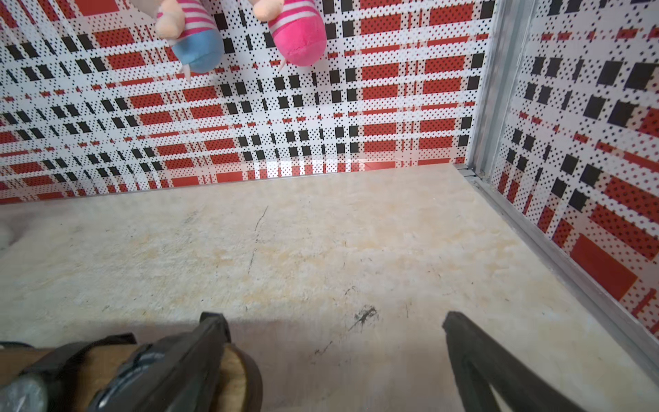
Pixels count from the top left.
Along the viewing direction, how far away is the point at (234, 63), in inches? Roughly 17.4 inches.
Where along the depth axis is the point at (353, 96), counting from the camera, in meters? Roughly 0.464 meters.
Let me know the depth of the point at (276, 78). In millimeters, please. Roughly 455 millimeters.
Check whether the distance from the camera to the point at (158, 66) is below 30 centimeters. No.
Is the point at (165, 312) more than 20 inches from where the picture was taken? No.
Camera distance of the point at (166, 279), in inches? Roughly 11.8 inches.
